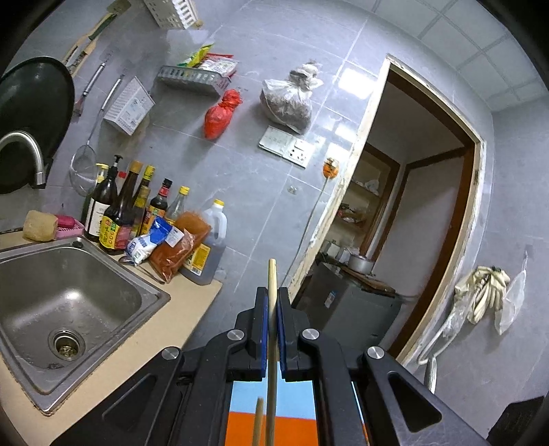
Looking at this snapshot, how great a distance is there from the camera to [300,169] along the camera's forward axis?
25.65 inches

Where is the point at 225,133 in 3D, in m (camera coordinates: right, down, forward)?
(-0.151, -0.352, 0.633)

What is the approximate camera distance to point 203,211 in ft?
2.00

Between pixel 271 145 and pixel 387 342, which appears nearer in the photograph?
pixel 271 145

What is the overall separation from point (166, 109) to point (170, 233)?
48.5 centimetres

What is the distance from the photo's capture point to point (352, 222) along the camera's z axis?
1978 millimetres

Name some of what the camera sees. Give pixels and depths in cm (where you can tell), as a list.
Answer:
- wood-framed doorway (357, 192): 200.6 cm
- steel sink (69, 298)
- white socket plate (282, 146): 63.4 cm
- tan counter (185, 308): 44.5 cm

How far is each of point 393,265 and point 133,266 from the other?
5.471ft

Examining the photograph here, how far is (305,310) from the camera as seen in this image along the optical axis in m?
1.45

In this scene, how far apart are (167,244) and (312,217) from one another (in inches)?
17.86

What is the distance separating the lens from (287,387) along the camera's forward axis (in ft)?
1.04

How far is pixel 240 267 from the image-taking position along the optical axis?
688mm

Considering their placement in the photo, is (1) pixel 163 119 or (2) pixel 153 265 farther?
(1) pixel 163 119

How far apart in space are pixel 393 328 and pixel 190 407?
1466 mm

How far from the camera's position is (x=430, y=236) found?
1.13 metres

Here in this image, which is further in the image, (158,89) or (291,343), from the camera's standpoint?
(158,89)

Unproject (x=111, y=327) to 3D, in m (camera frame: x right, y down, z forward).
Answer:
(-0.405, 0.225, 0.388)

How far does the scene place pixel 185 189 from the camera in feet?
2.03
